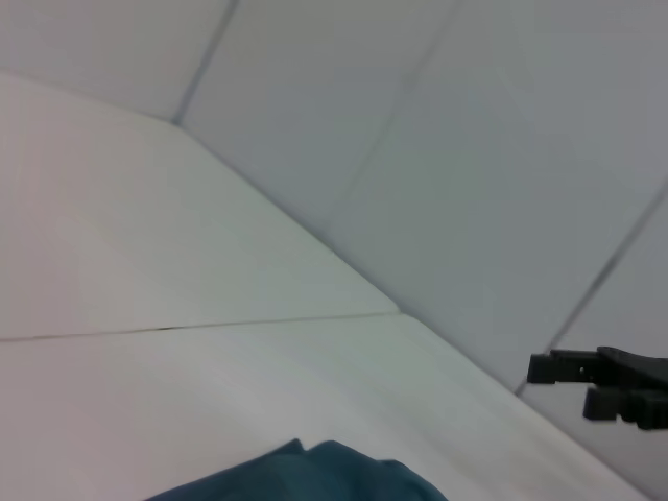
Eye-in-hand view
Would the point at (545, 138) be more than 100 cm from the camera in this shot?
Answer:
no
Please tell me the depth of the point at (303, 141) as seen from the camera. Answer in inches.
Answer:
42
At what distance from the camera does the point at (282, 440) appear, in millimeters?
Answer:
470
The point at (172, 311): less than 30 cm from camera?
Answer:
no
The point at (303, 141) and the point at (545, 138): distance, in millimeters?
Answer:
394
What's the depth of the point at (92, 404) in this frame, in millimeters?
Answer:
401
